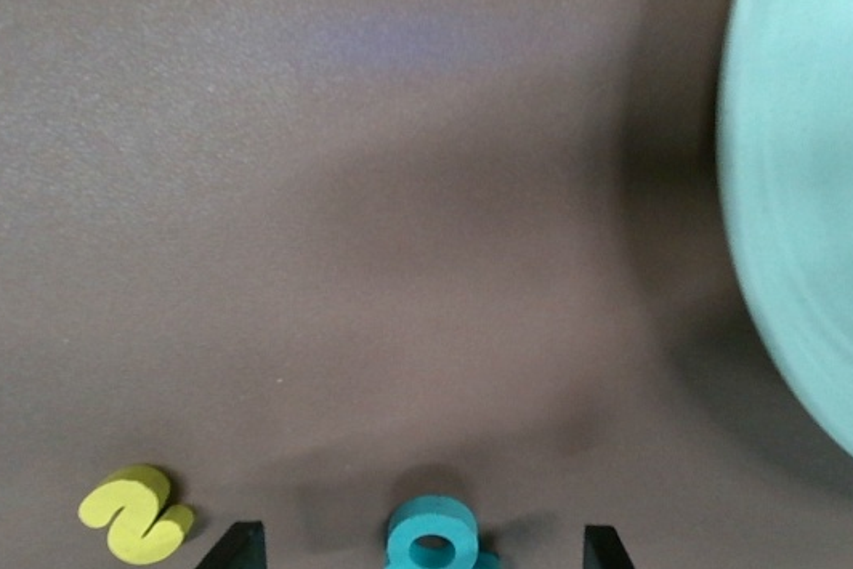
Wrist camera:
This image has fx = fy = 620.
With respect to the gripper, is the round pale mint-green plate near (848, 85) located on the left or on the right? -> right
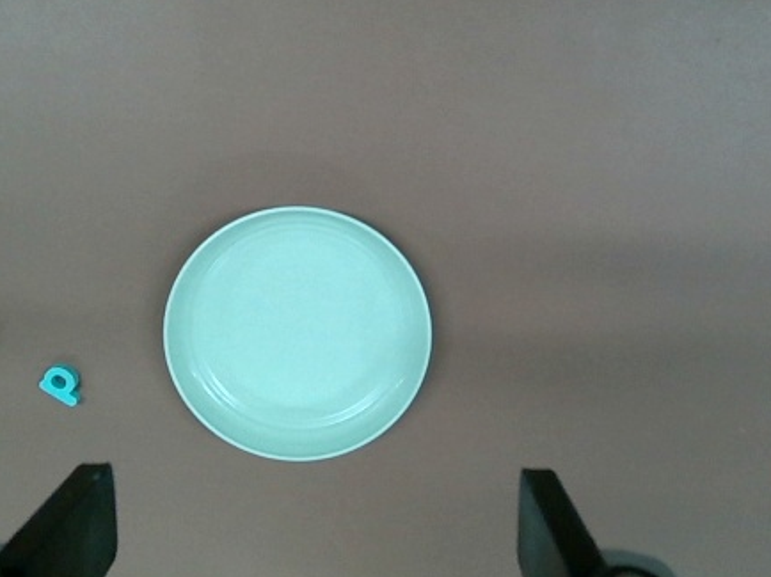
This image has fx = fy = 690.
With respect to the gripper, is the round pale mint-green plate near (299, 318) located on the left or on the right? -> left
